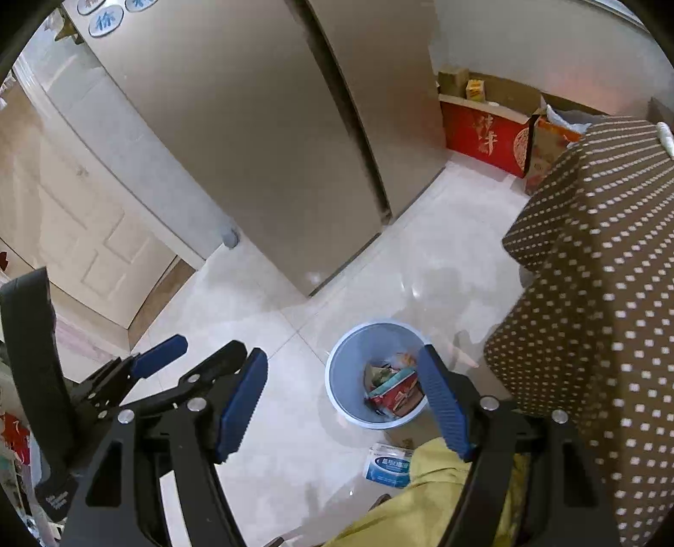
Operator: Tell me the distance between the camera and the surface at [208, 175]. (Unit: centimetres) Leave out the unit.
Robot: 51.9
Operator: How far from the camera would you say the surface at [297, 303] is? (Unit: centimetres) Leave out the unit.
Robot: 101.5
Operator: Give the 3D distance separating the surface at [449, 419] and the surface at [297, 303]. (Unit: centimetres) Leave out the unit.
Robot: 96.4
Operator: Compare the depth of the surface at [449, 419] and the surface at [198, 320]. Which is farther?
Robot: surface at [198, 320]
Operator: How far back from the surface at [170, 146] is the surface at [495, 116] along the optical axis? (Unit: centimetres) Leave out the unit.
Robot: 38.3
Operator: does the surface at [344, 343] sit further than 30 centimeters away from the lens
True or false?
Robot: True
Operator: Roughly how far is the surface at [208, 175] from the surface at [344, 343] in the actual scene? (Unit: centimetres) Leave out the unit.
Robot: 49.9
